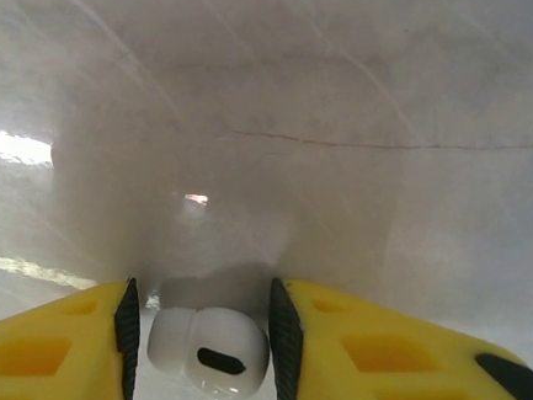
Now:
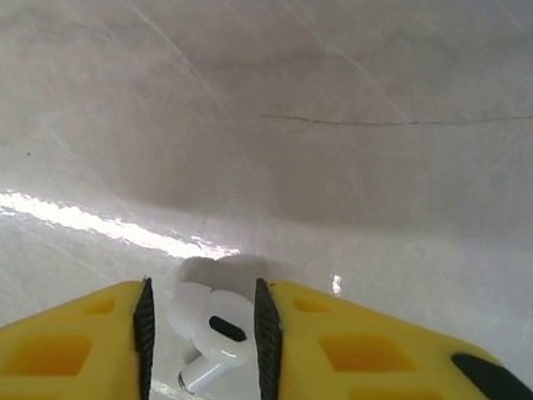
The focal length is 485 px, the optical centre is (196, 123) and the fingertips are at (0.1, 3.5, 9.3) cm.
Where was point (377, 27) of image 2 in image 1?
[399, 22]
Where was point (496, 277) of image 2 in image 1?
[508, 317]
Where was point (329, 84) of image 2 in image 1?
[327, 95]
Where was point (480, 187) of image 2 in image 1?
[506, 222]
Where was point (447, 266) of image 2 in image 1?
[453, 307]
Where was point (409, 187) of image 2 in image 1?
[418, 221]
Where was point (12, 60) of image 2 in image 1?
out of view
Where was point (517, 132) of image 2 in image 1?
out of view
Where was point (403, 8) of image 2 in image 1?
out of view
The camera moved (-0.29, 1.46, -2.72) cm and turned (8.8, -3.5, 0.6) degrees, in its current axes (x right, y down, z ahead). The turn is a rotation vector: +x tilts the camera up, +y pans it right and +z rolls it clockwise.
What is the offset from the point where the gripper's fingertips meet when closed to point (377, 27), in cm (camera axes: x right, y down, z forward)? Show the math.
In image 1: (399, 22)
Lens distortion: small
Corrected for the turn = (399, 22) rotated by (-8.8, 3.5, -0.6) degrees = (430, 94)
Parallax in y = 94 - 27 = 67 px
Pixels from centre = 94 - 123 = -29 px
Depth = (focal length * move down - pixels from centre * move ahead) / parallax = (485 * 1.46 - (-29) * (-2.72)) / 67 = (708.1 - 78.88) / 67 = 629.22 / 67 = 9.4 cm
Right of the camera = (x - centre x) * depth / focal length = (377 - 196) * 9.4 / 485 = 3.5 cm
Down from the camera = (y - centre y) * depth / focal length = (27 - 123) * 9.4 / 485 = -1.9 cm
From the fingertips = (right, down, depth) - fingertips = (3.5, -1.9, 9.4) - (0.1, 3.5, 9.3) = (3.4, -5.4, 0.1) cm
Between the fingers? no
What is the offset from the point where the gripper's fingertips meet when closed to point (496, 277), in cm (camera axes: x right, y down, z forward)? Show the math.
In image 1: (508, 317)
Lens distortion: small
Corrected for the turn = (508, 317) rotated by (-8.8, 3.5, -0.6) degrees = (582, 417)
Parallax in y = 417 - 277 = 140 px
Pixels from centre = 417 - 123 = 294 px
Depth = (focal length * move down - pixels from centre * move ahead) / parallax = (485 * 1.46 - 294 * (-2.72)) / 140 = (708.1 - (-799.68)) / 140 = 1507.78 / 140 = 10.8 cm
Right of the camera = (x - centre x) * depth / focal length = (496 - 196) * 10.8 / 485 = 6.7 cm
Down from the camera = (y - centre y) * depth / focal length = (277 - 123) * 10.8 / 485 = 3.4 cm
From the fingertips = (right, down, depth) - fingertips = (6.7, 3.4, 10.8) - (0.1, 3.5, 9.3) = (6.6, -0.1, 1.5) cm
Between the fingers? no
